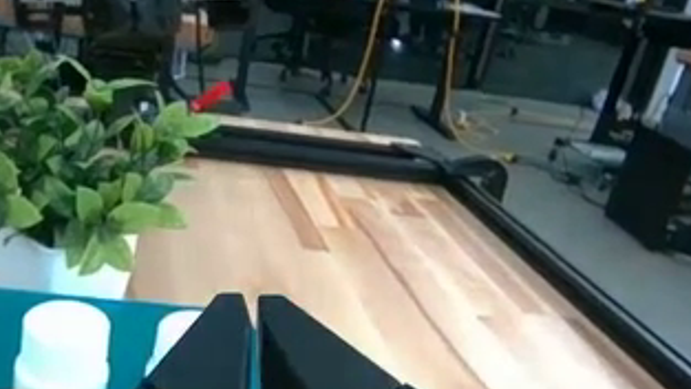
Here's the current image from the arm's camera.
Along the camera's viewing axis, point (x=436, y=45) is 4.6 m out.
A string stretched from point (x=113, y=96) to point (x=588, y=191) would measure 4.0 m.
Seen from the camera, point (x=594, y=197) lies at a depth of 4.1 m.
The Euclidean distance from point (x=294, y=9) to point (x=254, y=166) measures 3.6 m.
